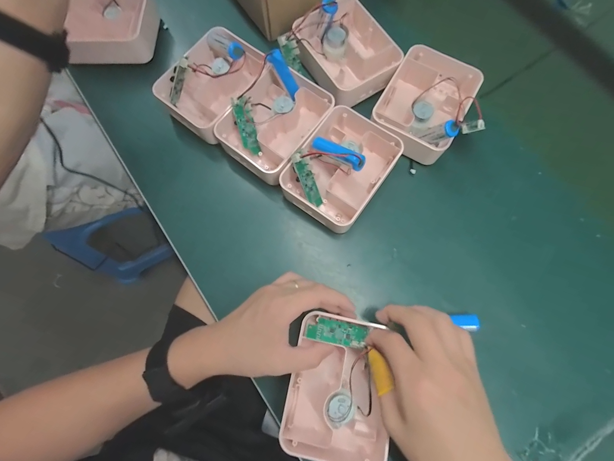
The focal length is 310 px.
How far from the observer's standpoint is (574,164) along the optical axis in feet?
1.284

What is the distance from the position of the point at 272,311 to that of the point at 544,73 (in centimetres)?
49.8

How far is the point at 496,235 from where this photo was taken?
1.223ft

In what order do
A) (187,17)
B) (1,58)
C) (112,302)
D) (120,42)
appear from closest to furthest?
1. (1,58)
2. (120,42)
3. (187,17)
4. (112,302)

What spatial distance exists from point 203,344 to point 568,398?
38.1cm

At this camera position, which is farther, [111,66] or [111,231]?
[111,231]

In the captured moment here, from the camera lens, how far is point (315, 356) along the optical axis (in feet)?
0.965

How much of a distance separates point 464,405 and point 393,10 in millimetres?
513

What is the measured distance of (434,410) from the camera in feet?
0.731

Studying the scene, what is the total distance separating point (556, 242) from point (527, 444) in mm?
224

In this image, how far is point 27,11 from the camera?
0.253 m

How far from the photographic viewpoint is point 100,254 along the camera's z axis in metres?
0.812

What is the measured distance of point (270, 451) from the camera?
0.429 m

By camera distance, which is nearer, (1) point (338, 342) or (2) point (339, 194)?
(1) point (338, 342)

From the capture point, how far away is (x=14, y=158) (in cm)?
30.3

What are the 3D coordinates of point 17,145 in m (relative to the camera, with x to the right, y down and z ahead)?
(-0.279, -0.082, 0.298)

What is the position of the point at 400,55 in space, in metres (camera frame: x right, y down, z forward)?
(0.119, -0.222, 0.392)

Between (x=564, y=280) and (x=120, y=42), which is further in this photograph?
(x=120, y=42)

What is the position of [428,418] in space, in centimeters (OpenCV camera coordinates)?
(8.8, 13.6, 22.4)

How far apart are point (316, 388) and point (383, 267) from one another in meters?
0.152

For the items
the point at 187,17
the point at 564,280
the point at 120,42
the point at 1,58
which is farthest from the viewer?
the point at 187,17

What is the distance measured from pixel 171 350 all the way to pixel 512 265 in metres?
0.385

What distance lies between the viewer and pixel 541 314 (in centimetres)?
34.9
